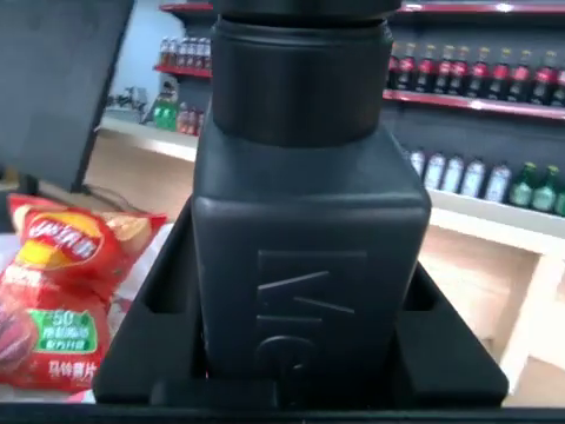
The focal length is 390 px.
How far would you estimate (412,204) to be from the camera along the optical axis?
62 mm

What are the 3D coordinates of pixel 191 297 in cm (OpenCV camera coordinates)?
(-2.0, 1.9, 8.4)

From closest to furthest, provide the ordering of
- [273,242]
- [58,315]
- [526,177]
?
[273,242] → [58,315] → [526,177]

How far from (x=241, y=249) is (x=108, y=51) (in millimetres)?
541

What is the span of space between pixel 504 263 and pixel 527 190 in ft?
4.845

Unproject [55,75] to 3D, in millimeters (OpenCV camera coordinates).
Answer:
(-341, -205, 549)

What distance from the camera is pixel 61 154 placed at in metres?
0.519

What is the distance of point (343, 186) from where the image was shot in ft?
0.206

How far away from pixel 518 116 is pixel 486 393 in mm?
2093

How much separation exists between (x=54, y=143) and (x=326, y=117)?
580 mm

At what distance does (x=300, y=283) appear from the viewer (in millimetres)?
67

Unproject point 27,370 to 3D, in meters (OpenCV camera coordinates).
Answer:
(-0.198, 0.123, 0.281)

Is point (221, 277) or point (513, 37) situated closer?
point (221, 277)

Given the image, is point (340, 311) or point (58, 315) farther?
point (58, 315)

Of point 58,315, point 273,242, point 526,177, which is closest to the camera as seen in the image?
point 273,242

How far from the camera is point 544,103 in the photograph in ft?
5.921

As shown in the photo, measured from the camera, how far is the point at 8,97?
1.998ft

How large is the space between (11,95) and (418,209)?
2.456 ft

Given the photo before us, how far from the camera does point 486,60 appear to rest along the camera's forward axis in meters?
1.923

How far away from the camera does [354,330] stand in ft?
0.243

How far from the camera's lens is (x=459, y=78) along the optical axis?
6.387ft

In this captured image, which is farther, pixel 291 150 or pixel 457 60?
pixel 457 60
